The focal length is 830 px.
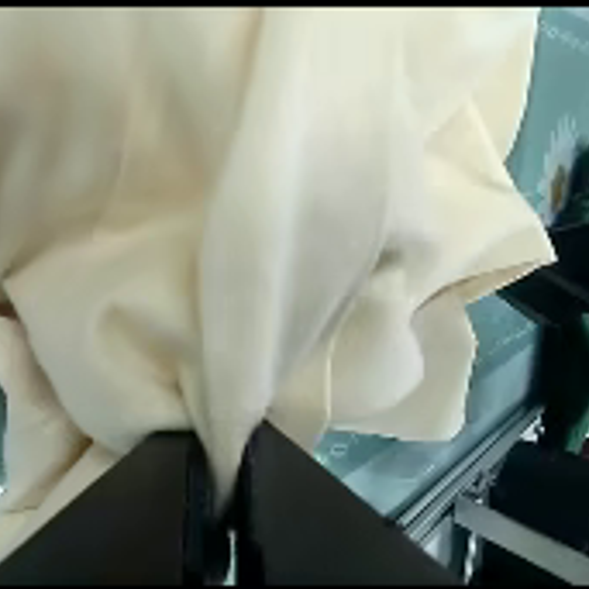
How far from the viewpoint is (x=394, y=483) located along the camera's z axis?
46.1 centimetres

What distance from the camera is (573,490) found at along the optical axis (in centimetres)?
58.4

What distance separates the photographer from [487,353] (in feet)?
1.858

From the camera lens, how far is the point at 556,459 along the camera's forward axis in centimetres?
60.9

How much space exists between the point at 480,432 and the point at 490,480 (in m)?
0.043

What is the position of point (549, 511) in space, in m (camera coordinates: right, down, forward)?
(0.175, 0.150, 0.582)

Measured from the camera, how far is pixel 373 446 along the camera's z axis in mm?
427

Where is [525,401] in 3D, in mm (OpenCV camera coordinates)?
(184, 86, 676)

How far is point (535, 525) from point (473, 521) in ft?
0.159

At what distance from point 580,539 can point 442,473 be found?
0.364ft

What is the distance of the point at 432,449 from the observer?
50.3 cm

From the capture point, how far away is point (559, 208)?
2.210 feet

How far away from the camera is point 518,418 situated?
25.84 inches

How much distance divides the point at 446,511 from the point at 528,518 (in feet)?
0.242

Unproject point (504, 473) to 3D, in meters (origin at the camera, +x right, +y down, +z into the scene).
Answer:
(0.153, 0.131, 0.614)

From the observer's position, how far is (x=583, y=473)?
1.940 ft
